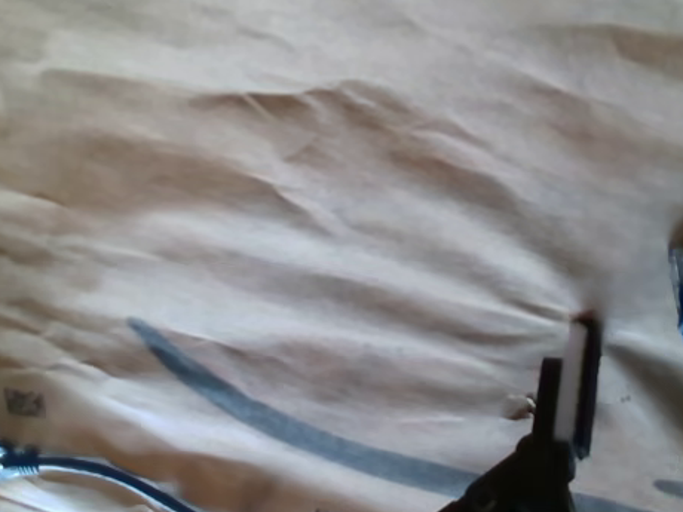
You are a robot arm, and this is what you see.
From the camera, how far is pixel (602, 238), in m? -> 0.259 m
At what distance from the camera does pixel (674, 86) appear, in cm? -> 21.3 cm
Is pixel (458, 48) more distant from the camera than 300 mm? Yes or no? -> No
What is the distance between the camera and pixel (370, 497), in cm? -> 41.8 cm
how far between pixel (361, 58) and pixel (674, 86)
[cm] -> 7.5 cm
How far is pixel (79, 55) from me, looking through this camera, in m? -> 0.246 m
